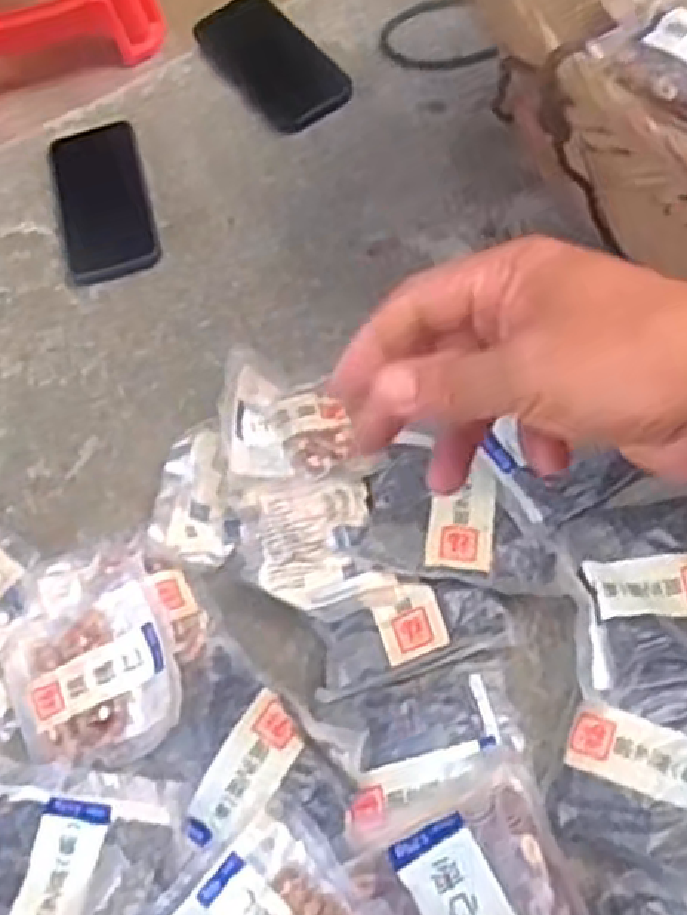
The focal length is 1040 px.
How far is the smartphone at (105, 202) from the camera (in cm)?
92.0
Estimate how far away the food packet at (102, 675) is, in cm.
72.2
